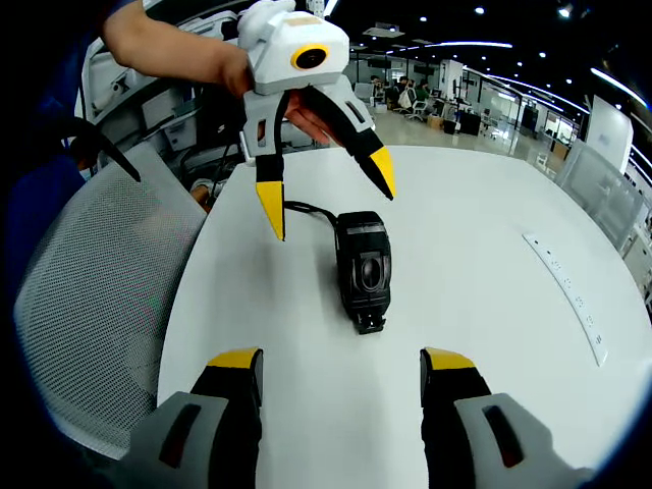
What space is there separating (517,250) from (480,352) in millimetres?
203

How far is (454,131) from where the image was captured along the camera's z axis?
3.290 meters

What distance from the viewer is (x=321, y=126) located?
184mm

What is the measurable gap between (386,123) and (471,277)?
423.0 cm

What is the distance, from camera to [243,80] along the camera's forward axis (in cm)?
13.4

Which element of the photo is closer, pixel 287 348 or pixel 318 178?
pixel 287 348

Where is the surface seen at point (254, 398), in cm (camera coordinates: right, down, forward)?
(-3.2, 6.1, 6.9)

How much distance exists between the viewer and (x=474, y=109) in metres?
3.578

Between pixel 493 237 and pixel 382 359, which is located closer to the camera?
pixel 382 359

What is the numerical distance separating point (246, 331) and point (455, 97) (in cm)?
544.2

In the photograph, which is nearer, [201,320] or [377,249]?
[377,249]

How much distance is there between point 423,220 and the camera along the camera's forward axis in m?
0.313

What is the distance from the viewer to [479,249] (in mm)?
263

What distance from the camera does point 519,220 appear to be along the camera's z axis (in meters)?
0.309

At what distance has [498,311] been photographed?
7.52 inches

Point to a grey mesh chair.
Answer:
(93, 307)

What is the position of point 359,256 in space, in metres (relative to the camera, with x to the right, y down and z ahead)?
(0.021, 0.005, 0.177)

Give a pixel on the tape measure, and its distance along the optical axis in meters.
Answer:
(364,267), 0.179 meters

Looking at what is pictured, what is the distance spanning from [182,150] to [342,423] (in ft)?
5.096
